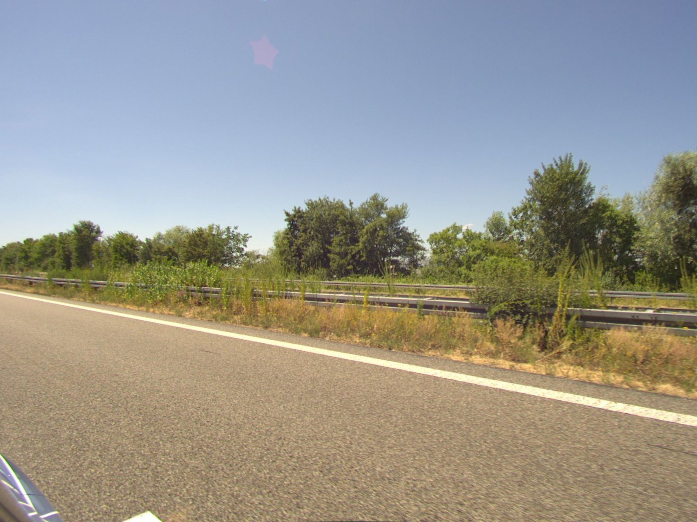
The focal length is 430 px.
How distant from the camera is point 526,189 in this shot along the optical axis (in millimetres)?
28331

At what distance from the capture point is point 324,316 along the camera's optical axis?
402 inches

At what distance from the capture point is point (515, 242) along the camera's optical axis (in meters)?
37.8

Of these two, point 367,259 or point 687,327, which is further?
point 367,259

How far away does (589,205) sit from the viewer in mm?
28603

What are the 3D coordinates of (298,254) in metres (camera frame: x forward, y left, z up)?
(46.27, 5.30, 0.65)

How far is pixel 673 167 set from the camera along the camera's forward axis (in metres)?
23.6

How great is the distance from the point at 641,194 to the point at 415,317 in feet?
88.0

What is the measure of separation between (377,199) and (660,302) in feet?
114

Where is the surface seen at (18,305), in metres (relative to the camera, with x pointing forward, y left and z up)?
(17.47, 13.02, -1.69)

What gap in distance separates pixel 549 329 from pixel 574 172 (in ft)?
77.6

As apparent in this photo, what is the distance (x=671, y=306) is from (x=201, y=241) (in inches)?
2263

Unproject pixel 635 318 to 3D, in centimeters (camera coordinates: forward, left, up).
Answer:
(626, -420, -81)

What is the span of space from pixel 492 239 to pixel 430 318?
32.0m

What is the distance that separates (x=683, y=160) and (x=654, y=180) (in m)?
1.78

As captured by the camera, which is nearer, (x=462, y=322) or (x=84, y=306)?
(x=462, y=322)

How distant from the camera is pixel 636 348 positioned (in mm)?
5747

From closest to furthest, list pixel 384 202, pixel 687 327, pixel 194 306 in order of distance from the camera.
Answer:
pixel 687 327
pixel 194 306
pixel 384 202

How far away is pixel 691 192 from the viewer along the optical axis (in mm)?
23237

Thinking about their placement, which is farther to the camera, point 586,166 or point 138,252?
point 138,252

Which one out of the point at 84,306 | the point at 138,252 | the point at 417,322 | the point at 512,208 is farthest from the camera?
the point at 138,252

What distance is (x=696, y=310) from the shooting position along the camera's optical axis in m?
6.34

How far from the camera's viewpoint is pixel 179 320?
469 inches
